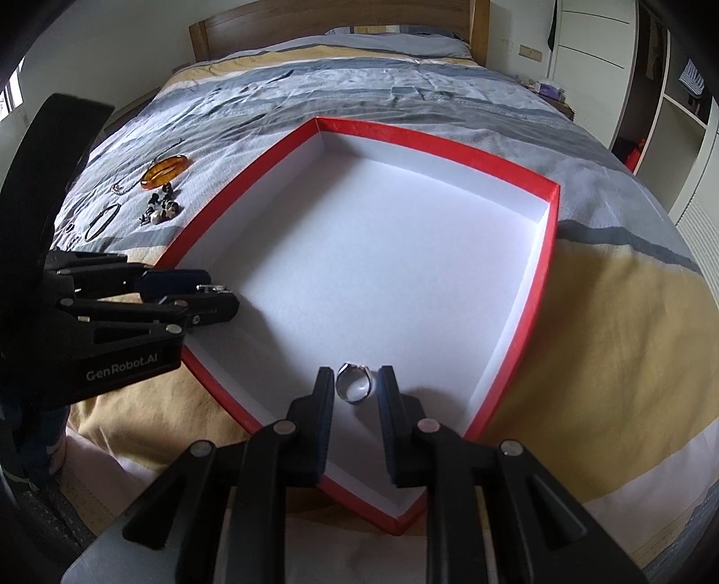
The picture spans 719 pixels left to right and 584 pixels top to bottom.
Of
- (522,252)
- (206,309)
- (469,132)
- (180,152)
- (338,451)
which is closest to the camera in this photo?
(338,451)

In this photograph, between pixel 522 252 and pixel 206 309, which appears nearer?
pixel 206 309

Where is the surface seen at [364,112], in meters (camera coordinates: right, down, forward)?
(0.012, -0.265, 0.320)

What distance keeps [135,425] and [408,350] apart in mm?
165

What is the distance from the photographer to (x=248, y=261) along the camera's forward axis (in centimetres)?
17.6

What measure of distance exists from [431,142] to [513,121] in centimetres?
31.0

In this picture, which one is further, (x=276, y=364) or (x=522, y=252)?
(x=522, y=252)

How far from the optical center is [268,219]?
0.196 metres

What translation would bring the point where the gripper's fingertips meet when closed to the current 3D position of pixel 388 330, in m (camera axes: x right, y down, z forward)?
(0.016, -0.022, 0.013)

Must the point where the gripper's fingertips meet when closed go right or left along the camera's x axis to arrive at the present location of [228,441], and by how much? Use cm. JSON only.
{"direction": "left", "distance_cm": 6.3}

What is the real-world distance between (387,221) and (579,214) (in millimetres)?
179

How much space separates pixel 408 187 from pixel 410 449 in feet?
0.617

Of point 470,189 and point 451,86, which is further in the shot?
point 451,86

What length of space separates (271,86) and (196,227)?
650 mm

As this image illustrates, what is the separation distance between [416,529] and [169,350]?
0.124 metres

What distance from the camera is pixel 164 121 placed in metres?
0.510

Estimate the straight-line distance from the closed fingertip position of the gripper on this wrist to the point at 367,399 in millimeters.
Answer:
11

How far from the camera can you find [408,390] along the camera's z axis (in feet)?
0.410

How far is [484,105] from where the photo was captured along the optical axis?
1.245 ft

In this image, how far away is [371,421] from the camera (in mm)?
120

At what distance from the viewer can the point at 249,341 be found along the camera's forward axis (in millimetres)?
145

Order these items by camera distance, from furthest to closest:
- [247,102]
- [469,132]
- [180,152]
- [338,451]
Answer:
[247,102], [180,152], [469,132], [338,451]

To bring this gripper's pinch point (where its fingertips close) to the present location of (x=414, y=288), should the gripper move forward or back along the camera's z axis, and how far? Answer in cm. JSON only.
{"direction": "forward", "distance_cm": 2.6}

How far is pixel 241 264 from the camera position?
175 millimetres

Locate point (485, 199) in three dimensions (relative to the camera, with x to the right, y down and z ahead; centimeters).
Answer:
(10.0, -7.9, 18.6)

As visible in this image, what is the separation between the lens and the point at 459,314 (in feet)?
0.468

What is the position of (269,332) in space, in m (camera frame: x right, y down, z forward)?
(-0.048, 0.017, 0.147)
